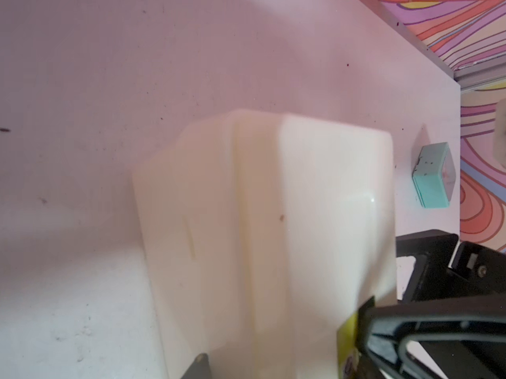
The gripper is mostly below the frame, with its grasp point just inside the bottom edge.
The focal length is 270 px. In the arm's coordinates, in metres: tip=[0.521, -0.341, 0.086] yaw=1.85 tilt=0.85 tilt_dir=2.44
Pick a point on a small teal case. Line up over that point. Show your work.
Small teal case: pixel (431, 177)
Spot straight below the gripper: (278, 369)
Gap right in the picture ≈ 0.296 m
Gap up in the picture ≈ 0.089 m
Picture right, in the arm's axes = (cos(yaw), sin(yaw)) = (cos(1.85), sin(1.85)) = (-0.276, 0.961)
Picture up, in the arm's axes = (-sin(yaw), cos(yaw)) = (-0.961, -0.276)
Move = gap right × picture right + gap up × picture up = 0.296 × (-0.276, 0.961) + 0.089 × (-0.961, -0.276) = (-0.167, 0.260) m
Goal = tip + move = (0.521, -0.341) + (-0.167, 0.260) = (0.354, -0.081) m
Length of the move = √((-0.167)² + 0.260²) = 0.309 m
Lined up already (within 0.02 m)? 0.309 ≥ 0.02, so no
